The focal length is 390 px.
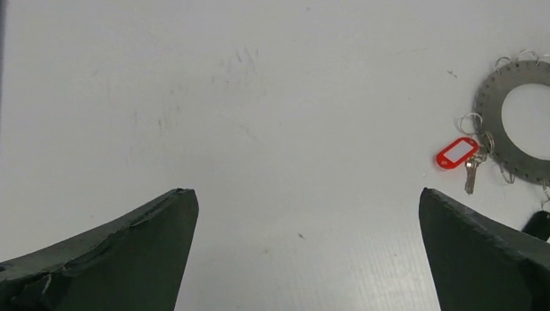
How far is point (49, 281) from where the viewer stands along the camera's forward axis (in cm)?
7.1

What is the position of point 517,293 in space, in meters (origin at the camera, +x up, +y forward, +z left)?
(-0.028, 0.074, -0.049)

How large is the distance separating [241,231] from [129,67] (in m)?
0.226

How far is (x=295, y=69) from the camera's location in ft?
1.371

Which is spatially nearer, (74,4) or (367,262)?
(367,262)

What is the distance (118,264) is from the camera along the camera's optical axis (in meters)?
0.095

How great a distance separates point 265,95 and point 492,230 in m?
0.336

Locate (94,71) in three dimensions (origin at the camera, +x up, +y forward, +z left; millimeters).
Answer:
(94, 451, 202)

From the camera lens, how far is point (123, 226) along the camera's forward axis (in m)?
0.105

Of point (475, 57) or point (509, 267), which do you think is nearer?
point (509, 267)

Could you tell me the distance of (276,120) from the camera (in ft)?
1.326

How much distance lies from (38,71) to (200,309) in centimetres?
32.5

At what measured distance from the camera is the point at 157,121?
0.422 metres

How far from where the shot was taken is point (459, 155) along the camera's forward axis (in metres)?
0.367

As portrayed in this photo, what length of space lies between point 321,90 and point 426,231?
28.8cm

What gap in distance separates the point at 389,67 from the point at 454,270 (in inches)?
13.03

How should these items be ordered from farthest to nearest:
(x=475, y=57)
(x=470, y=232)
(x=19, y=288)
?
(x=475, y=57) > (x=470, y=232) > (x=19, y=288)

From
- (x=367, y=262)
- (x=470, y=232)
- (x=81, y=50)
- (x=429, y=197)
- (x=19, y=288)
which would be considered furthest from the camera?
(x=81, y=50)

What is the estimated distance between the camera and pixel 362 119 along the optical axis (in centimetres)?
39.2

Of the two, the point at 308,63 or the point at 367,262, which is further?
the point at 308,63

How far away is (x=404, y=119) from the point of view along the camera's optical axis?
1.265 ft

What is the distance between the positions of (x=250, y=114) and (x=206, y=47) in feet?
0.321

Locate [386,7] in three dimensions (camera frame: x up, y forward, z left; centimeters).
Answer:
(16.7, 42.6, -12.6)
